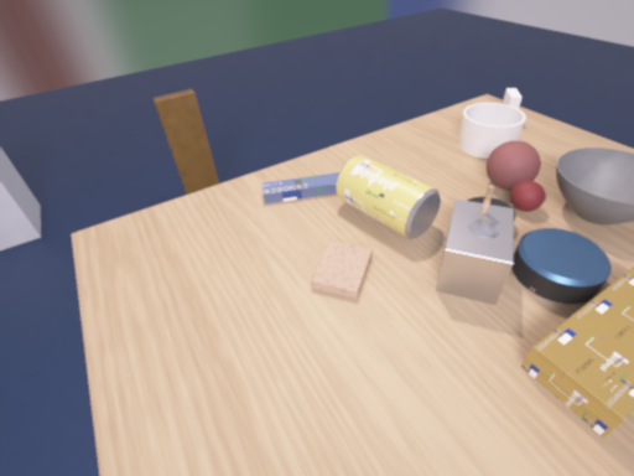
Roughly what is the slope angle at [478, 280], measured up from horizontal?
90°
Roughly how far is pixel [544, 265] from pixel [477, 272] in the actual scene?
7.1 centimeters
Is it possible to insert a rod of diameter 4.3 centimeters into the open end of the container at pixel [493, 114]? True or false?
true
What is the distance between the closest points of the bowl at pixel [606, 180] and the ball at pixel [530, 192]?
1.6 centimeters
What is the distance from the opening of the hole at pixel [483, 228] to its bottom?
1.6 centimeters
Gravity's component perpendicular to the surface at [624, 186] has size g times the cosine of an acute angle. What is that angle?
52°
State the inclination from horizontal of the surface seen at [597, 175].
55°
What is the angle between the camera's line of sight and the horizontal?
42°
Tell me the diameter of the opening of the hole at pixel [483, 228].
3.0 centimeters
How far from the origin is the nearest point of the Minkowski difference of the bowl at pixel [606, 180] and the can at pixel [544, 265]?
4.5 centimeters
